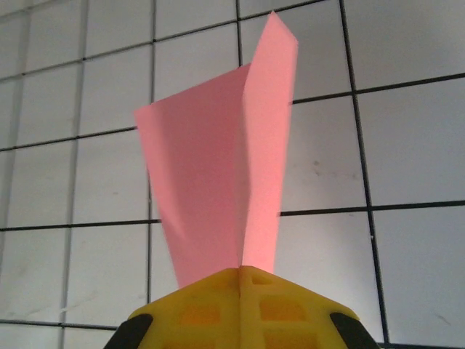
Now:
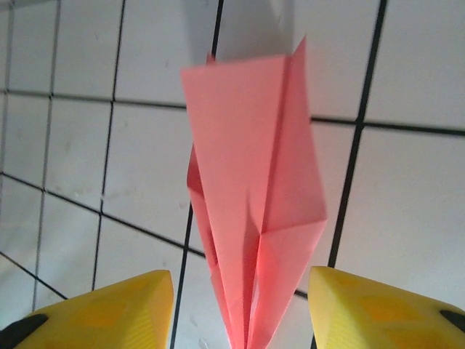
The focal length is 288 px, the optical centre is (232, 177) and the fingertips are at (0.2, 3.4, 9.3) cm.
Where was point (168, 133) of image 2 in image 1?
[125, 243]
